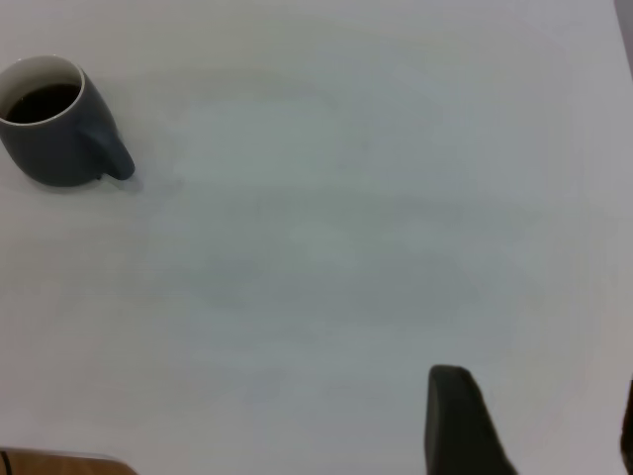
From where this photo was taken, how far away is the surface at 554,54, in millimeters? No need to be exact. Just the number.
634
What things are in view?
A dark mug on a pale, glossy surface, dark gripper fingers, and a brown wood-like piece at the bottom left edge.
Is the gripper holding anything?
No, nothing visible
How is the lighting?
Fairly even, with soft reflections
